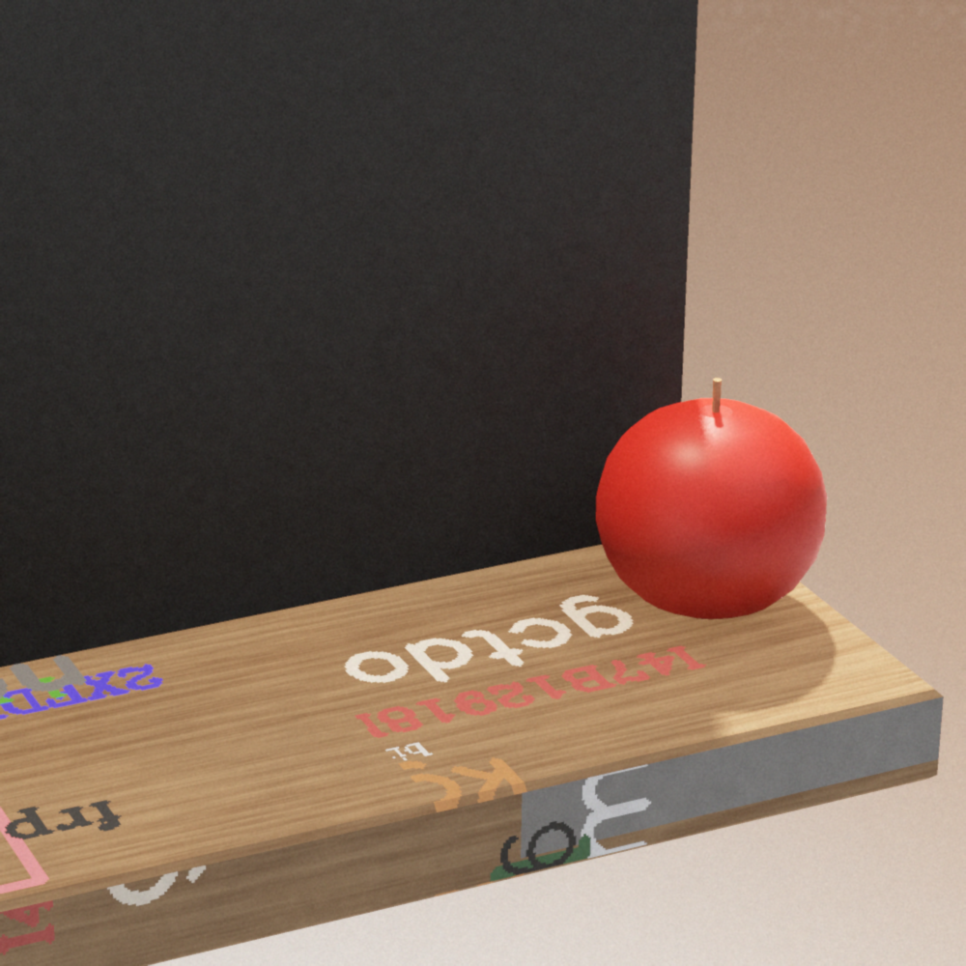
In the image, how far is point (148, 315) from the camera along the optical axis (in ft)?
3.084

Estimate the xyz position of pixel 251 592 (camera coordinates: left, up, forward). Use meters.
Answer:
(0.070, -0.033, 0.992)

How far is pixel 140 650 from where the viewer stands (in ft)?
3.194

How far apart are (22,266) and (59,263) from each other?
0.011m

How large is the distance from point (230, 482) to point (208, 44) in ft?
0.441

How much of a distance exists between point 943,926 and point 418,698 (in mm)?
1088

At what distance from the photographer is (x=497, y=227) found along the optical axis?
0.981 metres

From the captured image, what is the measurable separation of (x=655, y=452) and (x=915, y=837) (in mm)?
1147

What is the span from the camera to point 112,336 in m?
0.938

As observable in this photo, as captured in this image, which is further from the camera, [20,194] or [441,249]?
[441,249]

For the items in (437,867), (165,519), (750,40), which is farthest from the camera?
(750,40)

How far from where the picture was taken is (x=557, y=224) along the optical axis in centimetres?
99.0

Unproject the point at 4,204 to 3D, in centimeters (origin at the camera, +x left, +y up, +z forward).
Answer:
(13.2, 7.7, 90.7)

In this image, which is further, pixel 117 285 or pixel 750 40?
pixel 750 40

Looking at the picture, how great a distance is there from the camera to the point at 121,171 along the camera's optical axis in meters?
0.919

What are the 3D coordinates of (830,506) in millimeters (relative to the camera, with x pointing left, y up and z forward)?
(-265, -18, 2519)

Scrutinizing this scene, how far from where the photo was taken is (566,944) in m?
1.953

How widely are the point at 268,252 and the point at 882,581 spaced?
150.2cm

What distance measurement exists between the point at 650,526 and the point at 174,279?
0.513 feet

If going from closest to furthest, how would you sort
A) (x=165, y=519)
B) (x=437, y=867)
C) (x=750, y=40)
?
(x=437, y=867) → (x=165, y=519) → (x=750, y=40)

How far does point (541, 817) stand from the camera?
91.0 cm

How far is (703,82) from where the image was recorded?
3487 millimetres

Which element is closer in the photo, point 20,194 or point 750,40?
point 20,194
